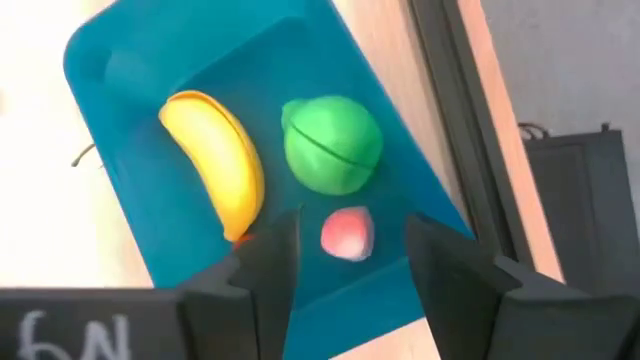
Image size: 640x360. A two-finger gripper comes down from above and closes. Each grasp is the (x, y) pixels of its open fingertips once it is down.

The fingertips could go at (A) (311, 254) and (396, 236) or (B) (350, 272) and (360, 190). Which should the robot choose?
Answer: A

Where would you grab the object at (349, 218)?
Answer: [[309, 228], [392, 233]]

